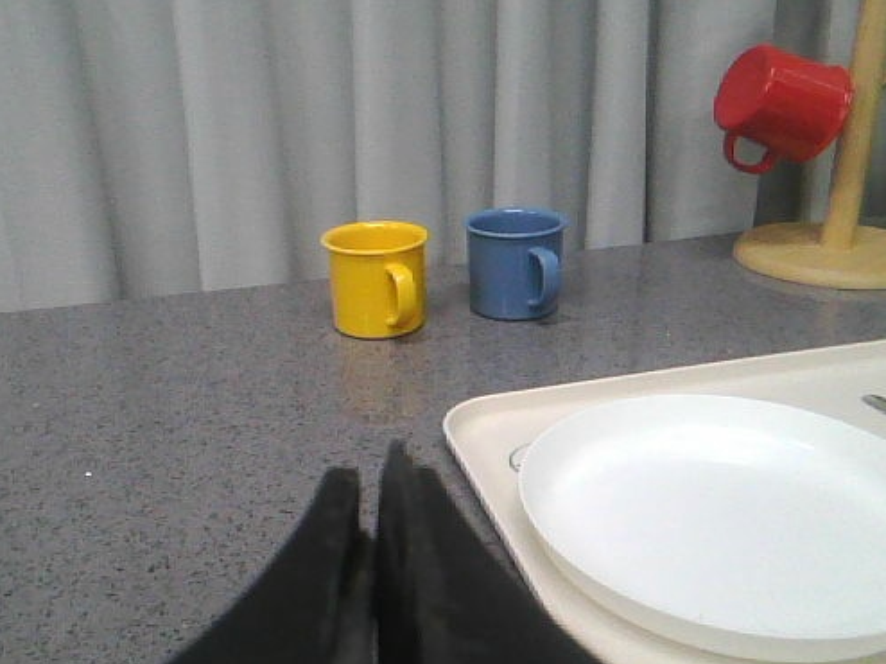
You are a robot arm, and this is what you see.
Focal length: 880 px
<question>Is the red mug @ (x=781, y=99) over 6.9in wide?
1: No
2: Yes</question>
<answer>1</answer>
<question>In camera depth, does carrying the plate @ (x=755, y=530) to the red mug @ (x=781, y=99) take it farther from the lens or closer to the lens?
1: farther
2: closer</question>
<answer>1</answer>
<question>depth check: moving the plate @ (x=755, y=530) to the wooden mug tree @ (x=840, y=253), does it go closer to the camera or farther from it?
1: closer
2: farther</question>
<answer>2</answer>
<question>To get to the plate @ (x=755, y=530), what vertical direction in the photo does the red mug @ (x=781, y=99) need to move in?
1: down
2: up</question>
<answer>1</answer>
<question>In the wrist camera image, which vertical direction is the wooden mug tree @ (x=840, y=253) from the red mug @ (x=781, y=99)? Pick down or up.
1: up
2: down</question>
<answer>2</answer>
